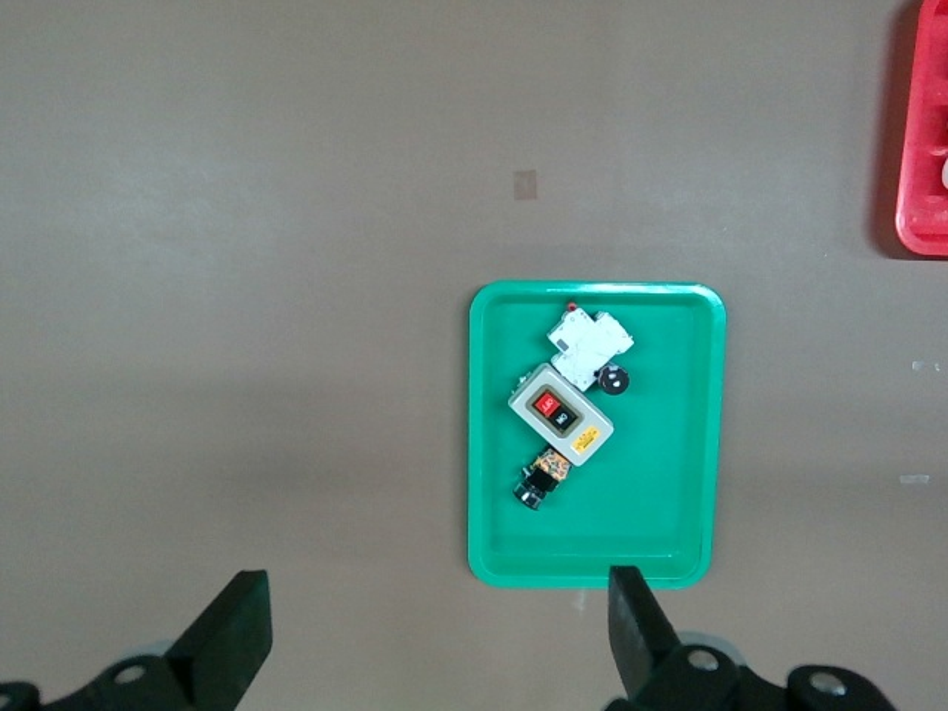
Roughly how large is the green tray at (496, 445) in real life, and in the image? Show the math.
Physical size ≈ 32.7 cm
Edge pixels: (592, 586), (598, 283)
Size in the image = √((598 - 592)² + (586 - 283)²) = 303 px
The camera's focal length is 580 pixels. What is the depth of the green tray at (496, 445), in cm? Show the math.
Distance = focal length × physical size / size in the image = 580 × 32.7 / 303 = 62.6 cm
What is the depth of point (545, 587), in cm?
62.4
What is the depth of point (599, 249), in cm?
60.0
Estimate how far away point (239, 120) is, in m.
0.59
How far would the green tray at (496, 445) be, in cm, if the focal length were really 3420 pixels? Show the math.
Distance = focal length × physical size / size in the image = 3420 × 32.7 / 303 = 369.1 cm
